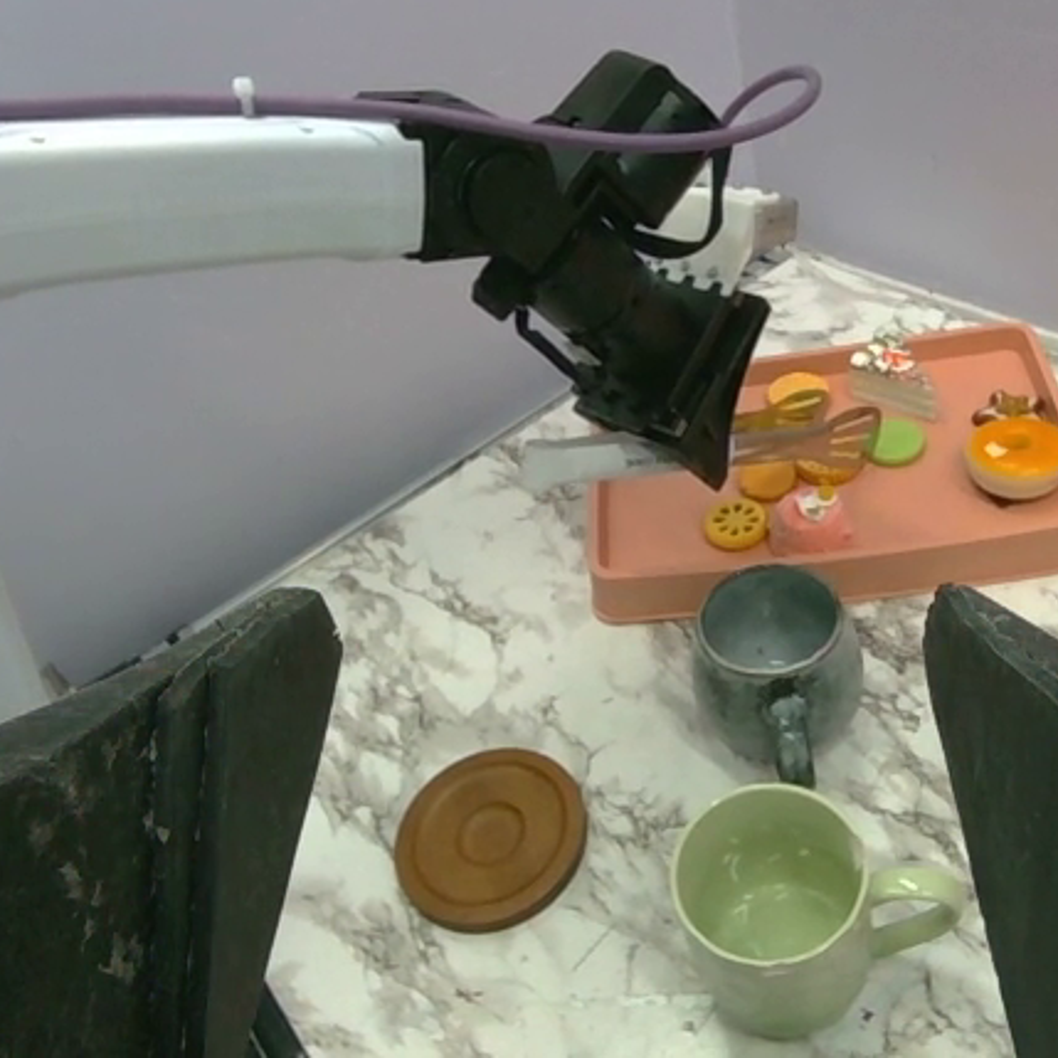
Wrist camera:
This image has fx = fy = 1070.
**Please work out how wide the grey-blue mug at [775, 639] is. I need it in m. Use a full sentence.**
A gripper closing on the grey-blue mug at [775, 639] needs an opening of about 0.097 metres.

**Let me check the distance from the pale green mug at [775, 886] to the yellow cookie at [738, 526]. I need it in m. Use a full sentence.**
distance from the pale green mug at [775, 886] to the yellow cookie at [738, 526] is roughly 0.262 metres

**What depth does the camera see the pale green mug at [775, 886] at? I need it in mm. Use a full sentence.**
The pale green mug at [775, 886] has a depth from the camera of 524 millimetres.

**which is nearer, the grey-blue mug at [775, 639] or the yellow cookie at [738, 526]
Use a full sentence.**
Comparing the grey-blue mug at [775, 639] and the yellow cookie at [738, 526], the smaller distance from the camera belongs to the grey-blue mug.

